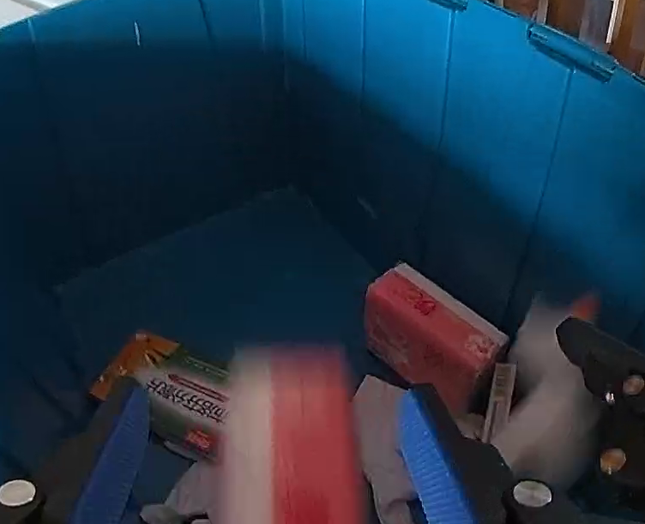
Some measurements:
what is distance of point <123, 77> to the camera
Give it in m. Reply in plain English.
From where the picture was taken, point <123, 77> is about 0.466 m away.
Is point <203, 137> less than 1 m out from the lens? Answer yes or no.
yes
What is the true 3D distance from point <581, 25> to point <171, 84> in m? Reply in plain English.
The distance of point <581, 25> from point <171, 84> is about 1.274 m.
